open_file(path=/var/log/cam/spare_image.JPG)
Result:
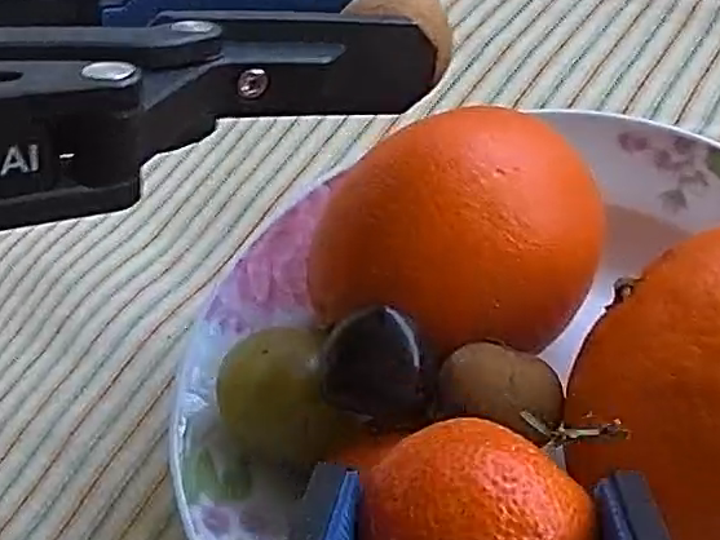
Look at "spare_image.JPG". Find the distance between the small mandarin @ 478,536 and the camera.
10.6 cm

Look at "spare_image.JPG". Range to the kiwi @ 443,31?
15.7 cm

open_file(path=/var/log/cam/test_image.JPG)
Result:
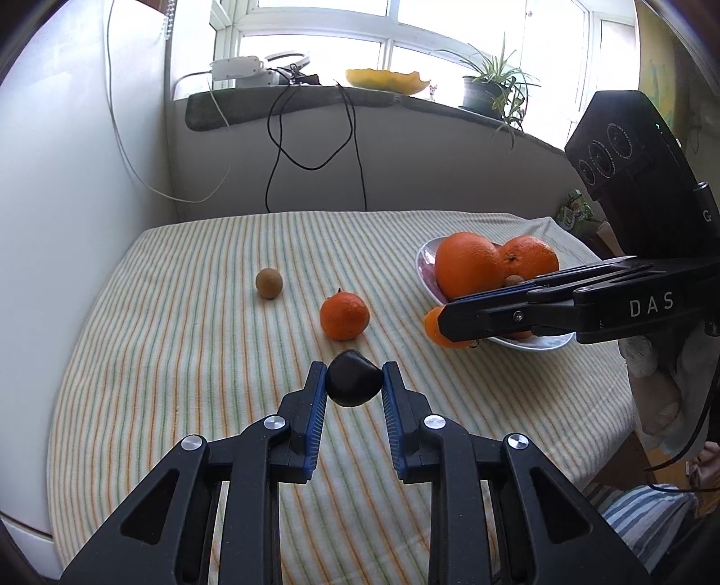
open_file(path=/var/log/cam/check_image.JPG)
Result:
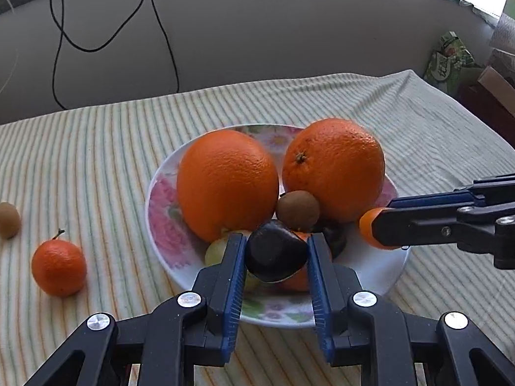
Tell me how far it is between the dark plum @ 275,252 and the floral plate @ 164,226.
9.0 cm

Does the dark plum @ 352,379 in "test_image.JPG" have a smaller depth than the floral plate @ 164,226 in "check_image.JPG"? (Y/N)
Y

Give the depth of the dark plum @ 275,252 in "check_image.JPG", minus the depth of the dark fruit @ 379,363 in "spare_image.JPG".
-5.5 cm

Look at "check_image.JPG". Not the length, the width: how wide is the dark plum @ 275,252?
2.2 cm

